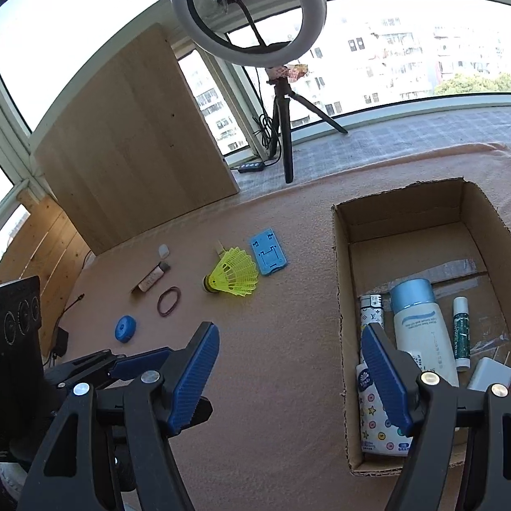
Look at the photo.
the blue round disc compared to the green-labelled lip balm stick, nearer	The green-labelled lip balm stick.
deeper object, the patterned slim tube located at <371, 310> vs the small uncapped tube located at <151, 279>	The small uncapped tube.
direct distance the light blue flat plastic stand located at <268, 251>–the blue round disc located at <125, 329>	27.5 centimetres.
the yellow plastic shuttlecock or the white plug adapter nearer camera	The white plug adapter.
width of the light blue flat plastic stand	3.9 centimetres.
